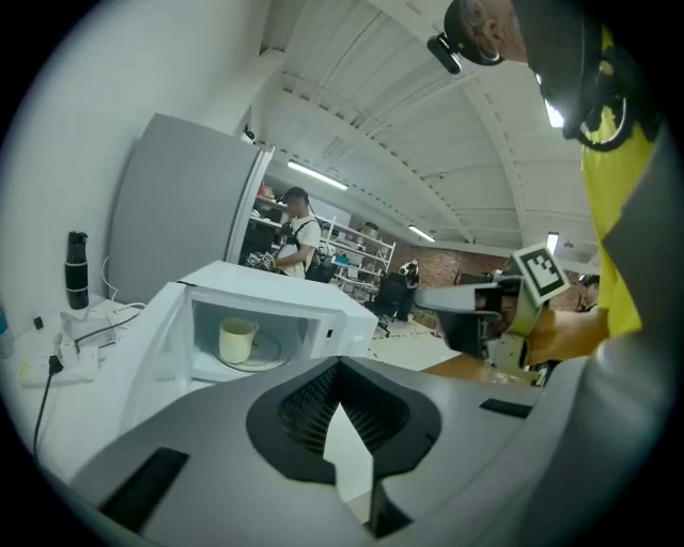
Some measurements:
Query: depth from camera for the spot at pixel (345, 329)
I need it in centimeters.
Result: 36.3 cm, roughly.
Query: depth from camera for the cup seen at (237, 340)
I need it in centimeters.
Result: 33.1 cm, roughly.
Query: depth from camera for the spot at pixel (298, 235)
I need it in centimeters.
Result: 132.0 cm, roughly.
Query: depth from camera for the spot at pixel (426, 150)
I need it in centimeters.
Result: 177.5 cm, roughly.
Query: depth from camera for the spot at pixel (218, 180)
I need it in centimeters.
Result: 47.7 cm, roughly.
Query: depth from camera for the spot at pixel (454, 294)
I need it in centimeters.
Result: 16.4 cm, roughly.
